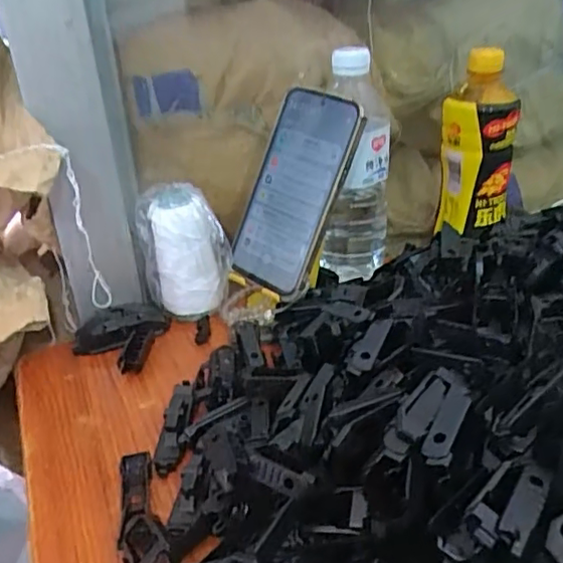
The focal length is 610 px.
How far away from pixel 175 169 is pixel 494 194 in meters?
0.31

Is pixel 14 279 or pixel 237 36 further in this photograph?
pixel 237 36

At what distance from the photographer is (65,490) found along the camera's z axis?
39.6 cm

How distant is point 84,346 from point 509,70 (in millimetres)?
575

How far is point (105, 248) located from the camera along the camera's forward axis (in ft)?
1.80

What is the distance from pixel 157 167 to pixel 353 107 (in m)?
0.20

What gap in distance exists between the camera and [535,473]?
0.26 metres

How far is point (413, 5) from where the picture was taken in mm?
659

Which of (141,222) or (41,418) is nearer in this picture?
(41,418)

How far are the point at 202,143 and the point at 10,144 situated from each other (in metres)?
0.19

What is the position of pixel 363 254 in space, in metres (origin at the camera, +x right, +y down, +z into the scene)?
(0.079, -0.026, 0.590)

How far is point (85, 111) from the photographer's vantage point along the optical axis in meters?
0.50

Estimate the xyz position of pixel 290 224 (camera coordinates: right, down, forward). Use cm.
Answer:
(0.7, -4.7, 51.0)

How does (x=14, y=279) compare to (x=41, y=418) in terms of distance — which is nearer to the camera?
(x=41, y=418)

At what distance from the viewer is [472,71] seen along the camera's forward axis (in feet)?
1.84

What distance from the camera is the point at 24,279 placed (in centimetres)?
53.5

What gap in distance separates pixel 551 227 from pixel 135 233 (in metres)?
0.34

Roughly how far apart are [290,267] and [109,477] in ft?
0.68

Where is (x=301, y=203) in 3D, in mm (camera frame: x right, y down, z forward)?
(16, -64, 504)

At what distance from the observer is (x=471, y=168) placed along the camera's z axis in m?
0.57

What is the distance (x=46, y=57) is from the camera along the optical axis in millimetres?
475

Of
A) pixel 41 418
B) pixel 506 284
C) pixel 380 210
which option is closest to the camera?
pixel 506 284

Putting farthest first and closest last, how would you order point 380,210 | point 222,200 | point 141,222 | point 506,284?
point 222,200 → point 380,210 → point 141,222 → point 506,284
